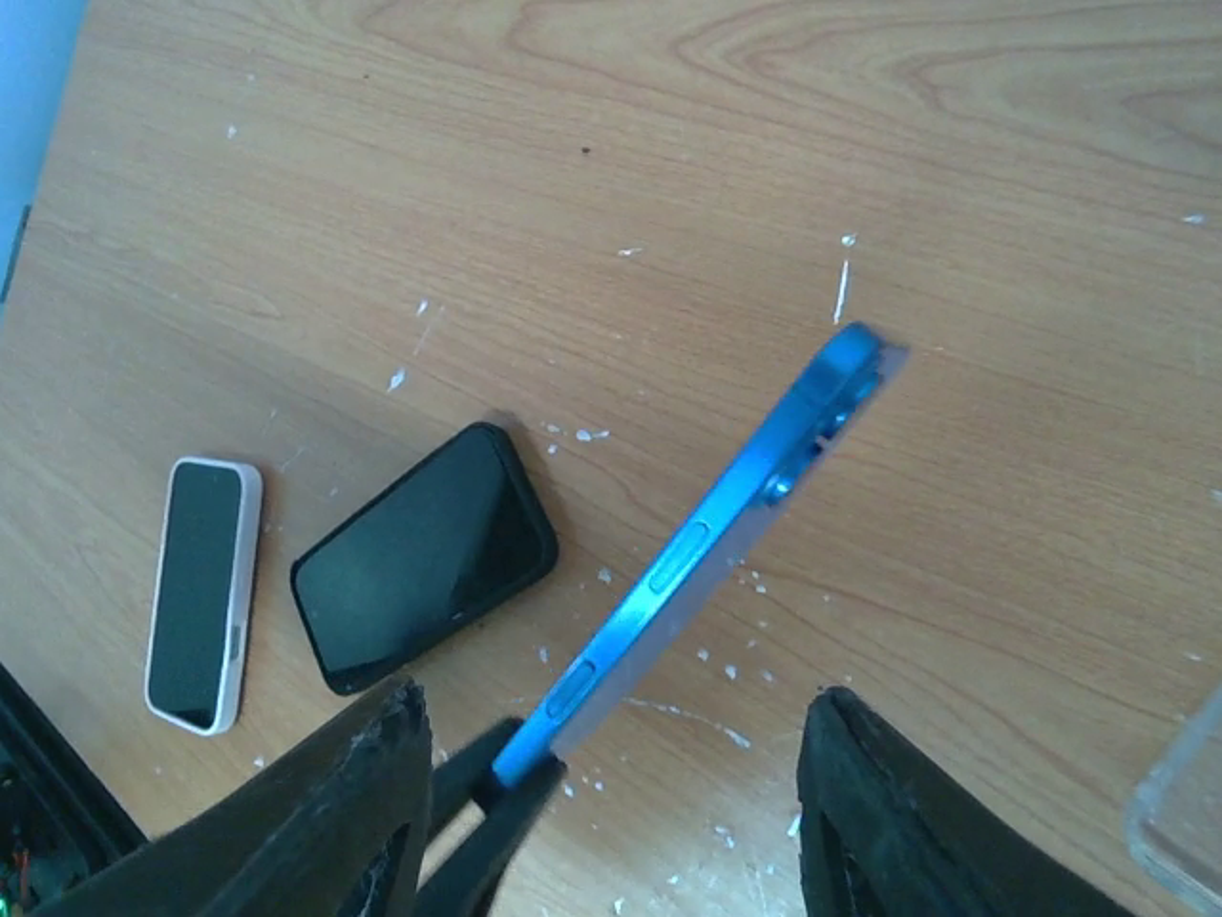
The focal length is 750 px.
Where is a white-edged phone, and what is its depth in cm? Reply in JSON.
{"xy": [201, 595], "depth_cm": 41.8}
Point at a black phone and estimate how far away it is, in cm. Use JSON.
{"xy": [424, 554], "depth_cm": 34.4}
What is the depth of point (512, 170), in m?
0.349
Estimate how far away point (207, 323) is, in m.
0.454
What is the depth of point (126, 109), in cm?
51.6
